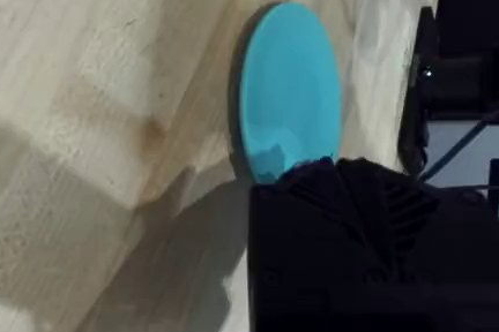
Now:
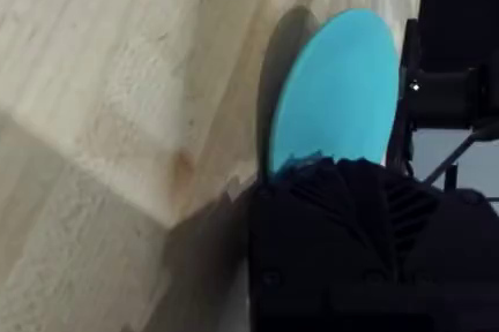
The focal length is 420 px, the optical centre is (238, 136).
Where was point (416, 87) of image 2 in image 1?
[429, 73]
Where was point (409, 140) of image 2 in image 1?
[423, 125]
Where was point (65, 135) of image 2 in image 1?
[42, 97]
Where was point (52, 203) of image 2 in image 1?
[33, 149]
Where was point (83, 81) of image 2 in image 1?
[57, 56]
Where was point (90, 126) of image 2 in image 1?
[64, 92]
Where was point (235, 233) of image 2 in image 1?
[211, 195]
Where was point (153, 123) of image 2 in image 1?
[122, 93]
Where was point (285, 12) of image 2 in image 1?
[262, 0]
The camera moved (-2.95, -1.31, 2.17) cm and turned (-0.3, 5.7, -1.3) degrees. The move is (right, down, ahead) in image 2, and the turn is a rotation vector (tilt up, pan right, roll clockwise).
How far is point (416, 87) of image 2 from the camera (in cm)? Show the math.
Match in image 1: (429, 73)
Lens distortion: small
Corrected for the turn = (429, 73) rotated by (0.3, -5.7, 1.3) degrees = (382, 77)
Disparity in x = 382 - 416 = -34 px
Pixels from centre = 382 - 238 = 144 px
Depth = (focal length * move right - pixels from centre * move ahead) / disparity = (420 * (-2.95) - 144 * 2.17) / (-34) = (-1239 - 312.48) / (-34) = -1551.48 / (-34) = 45.6 cm
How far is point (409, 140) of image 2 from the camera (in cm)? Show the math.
Match in image 1: (423, 125)
Lens distortion: small
Corrected for the turn = (423, 125) rotated by (0.3, -5.7, 1.3) degrees = (375, 127)
Disparity in x = 375 - 409 = -34 px
Pixels from centre = 375 - 238 = 137 px
Depth = (focal length * move right - pixels from centre * move ahead) / disparity = (420 * (-2.95) - 137 * 2.17) / (-34) = (-1239 - 297.29) / (-34) = -1536.29 / (-34) = 45.2 cm
